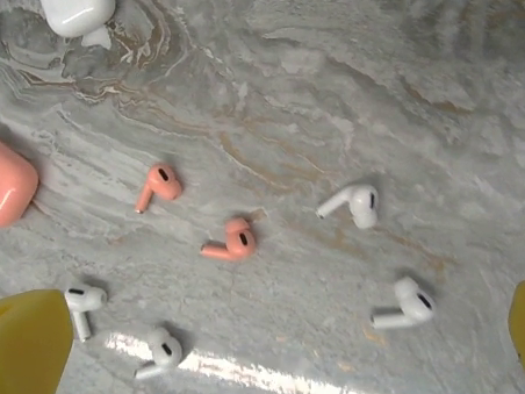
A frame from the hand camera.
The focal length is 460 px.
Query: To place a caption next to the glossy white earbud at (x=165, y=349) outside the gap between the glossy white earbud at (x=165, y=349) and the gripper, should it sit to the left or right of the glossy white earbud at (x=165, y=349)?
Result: Left
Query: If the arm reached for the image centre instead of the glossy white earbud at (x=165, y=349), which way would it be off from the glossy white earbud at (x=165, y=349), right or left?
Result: Right
